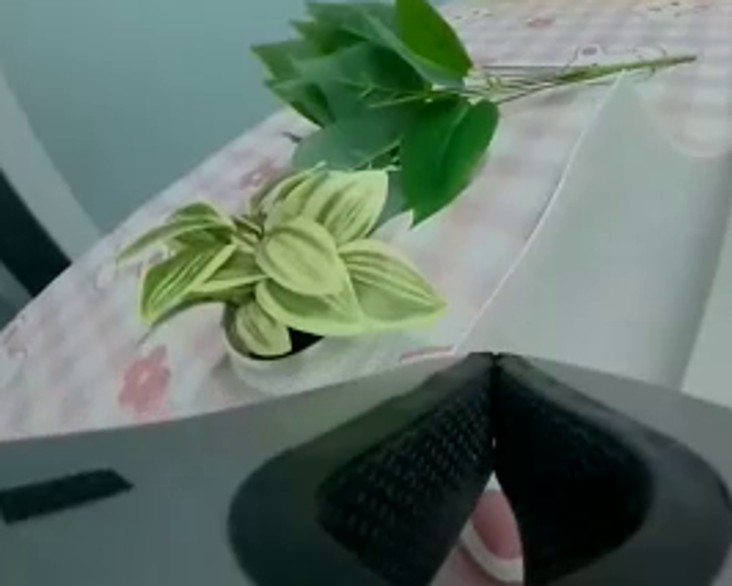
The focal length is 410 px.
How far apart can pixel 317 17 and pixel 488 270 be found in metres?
0.17

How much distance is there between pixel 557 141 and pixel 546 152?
0.01 m

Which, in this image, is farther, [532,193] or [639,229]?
[532,193]

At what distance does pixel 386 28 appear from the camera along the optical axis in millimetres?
204

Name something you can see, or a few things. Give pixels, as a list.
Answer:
- glasses case (692,265)

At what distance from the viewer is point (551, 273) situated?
16.2cm

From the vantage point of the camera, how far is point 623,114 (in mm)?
199

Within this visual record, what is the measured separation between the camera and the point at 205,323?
0.780 feet

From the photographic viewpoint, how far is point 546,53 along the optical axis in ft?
0.97

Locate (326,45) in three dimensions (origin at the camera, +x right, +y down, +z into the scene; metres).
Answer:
(-0.030, -0.133, 0.209)

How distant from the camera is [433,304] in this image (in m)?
0.12

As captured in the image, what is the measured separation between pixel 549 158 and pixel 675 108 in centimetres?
9.1

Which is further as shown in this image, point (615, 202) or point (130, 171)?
point (130, 171)

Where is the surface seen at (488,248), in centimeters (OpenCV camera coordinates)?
(5.5, -1.9, 18.5)

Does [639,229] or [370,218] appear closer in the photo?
[370,218]

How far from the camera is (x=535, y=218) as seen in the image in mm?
184

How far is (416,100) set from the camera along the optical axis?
0.22 meters

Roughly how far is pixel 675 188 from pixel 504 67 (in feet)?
0.70
